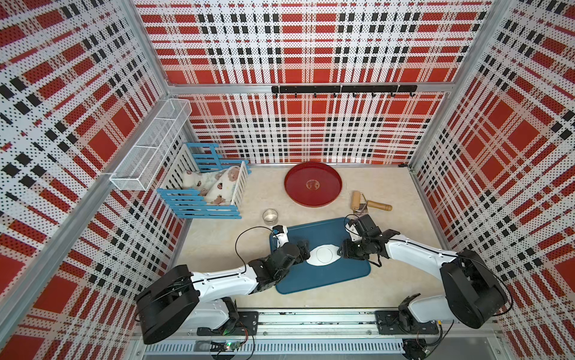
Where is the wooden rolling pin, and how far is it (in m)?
(359, 202), 1.053 m
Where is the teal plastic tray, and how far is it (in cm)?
(272, 245), 93.4 cm
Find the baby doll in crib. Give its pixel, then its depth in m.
(217, 187), 1.058 m
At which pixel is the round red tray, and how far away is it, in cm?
(316, 184), 114.3 cm
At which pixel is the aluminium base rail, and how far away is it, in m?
(263, 331), 0.732 m
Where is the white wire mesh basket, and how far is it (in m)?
(137, 169), 0.704 m
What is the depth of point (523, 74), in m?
0.660
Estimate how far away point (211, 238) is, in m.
0.972
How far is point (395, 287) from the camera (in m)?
0.832
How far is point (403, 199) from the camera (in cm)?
108.8
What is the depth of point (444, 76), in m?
0.900
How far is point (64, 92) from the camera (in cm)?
53.1
